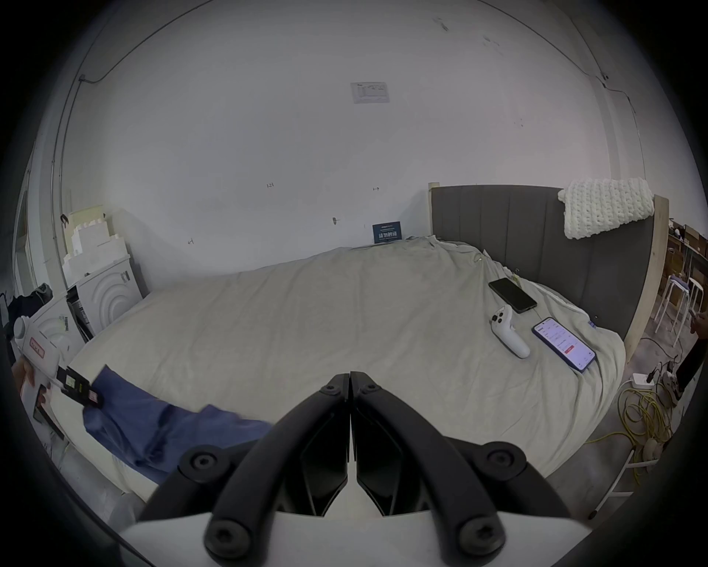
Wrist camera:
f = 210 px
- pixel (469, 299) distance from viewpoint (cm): 50
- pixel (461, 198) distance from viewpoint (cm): 81
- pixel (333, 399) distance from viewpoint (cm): 8
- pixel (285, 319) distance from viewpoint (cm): 56
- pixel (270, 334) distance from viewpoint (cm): 51
